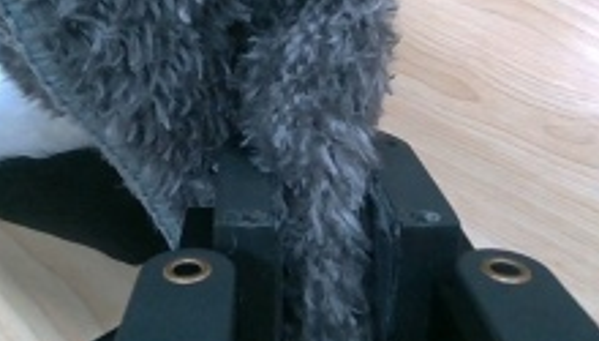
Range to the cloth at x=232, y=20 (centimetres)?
Close to 9.1 centimetres.
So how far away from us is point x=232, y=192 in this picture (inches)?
Looks like 3.3 inches.
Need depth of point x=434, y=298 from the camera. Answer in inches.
It's about 3.1 inches away.
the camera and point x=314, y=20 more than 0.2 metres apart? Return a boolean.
False
